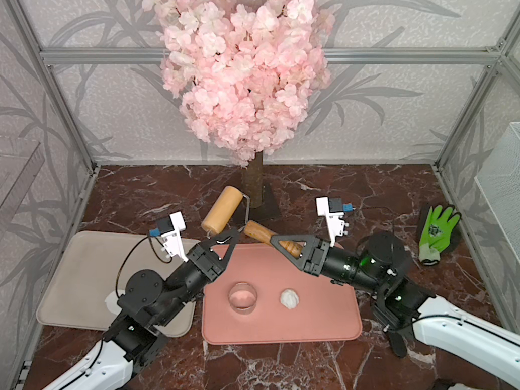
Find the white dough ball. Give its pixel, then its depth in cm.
(289, 299), 89.9 cm
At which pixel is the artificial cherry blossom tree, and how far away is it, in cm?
(243, 75), 64.2 cm
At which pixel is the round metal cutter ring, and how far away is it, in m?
(242, 295), 0.927 m
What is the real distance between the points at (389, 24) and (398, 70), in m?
0.147
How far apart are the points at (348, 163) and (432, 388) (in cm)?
72.3
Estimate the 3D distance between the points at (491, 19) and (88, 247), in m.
1.198
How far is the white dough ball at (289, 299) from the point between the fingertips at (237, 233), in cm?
30.2
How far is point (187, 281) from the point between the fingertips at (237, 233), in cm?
12.6
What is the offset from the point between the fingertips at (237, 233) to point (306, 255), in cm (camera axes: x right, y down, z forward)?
12.1, 3.3, -4.7
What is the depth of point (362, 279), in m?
0.624
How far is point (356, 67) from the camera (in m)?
1.025
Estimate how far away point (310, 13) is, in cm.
56.1
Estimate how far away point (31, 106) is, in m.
0.963
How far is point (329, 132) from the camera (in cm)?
118.8
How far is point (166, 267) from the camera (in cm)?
64.5
